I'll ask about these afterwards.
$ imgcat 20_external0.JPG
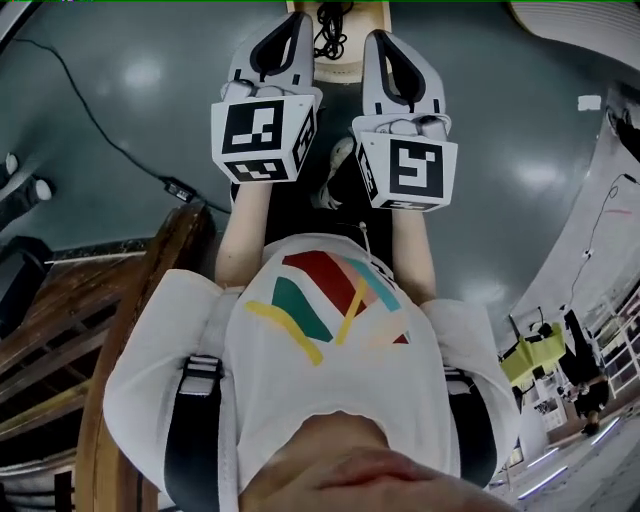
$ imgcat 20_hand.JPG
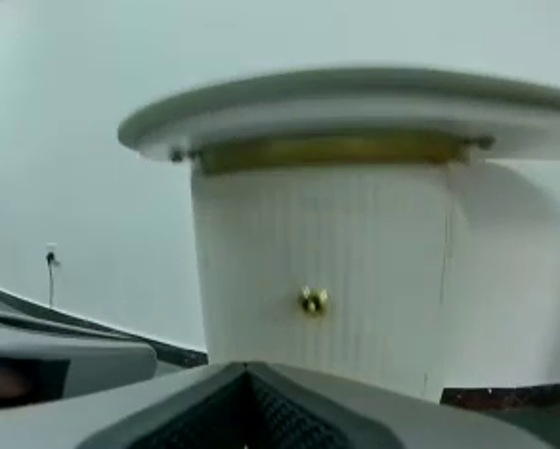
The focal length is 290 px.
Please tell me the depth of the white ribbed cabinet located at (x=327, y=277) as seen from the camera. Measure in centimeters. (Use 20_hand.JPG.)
24.4
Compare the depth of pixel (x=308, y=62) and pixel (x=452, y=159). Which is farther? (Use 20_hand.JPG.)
pixel (x=308, y=62)
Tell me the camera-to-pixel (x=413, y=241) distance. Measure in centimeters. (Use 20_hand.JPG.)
24.7
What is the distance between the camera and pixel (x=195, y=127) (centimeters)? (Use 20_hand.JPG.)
20.0
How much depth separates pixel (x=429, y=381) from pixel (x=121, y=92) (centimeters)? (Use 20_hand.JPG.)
57.9
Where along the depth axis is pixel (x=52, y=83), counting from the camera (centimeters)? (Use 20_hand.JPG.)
95.6
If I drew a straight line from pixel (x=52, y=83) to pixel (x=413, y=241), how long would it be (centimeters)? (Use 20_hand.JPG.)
146.2
